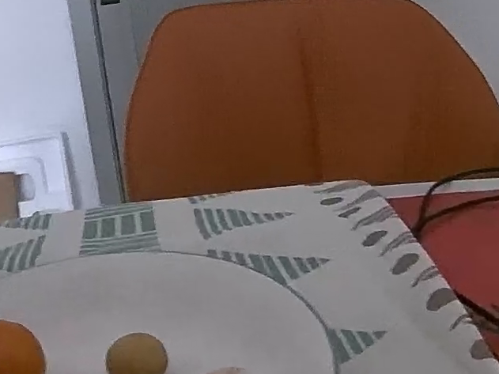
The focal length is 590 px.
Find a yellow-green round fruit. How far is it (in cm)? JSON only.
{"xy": [136, 360], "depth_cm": 26.0}
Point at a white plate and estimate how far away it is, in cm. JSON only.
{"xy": [215, 313], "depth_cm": 28.1}
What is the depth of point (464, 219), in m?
0.412
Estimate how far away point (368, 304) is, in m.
0.310
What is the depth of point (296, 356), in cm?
23.4
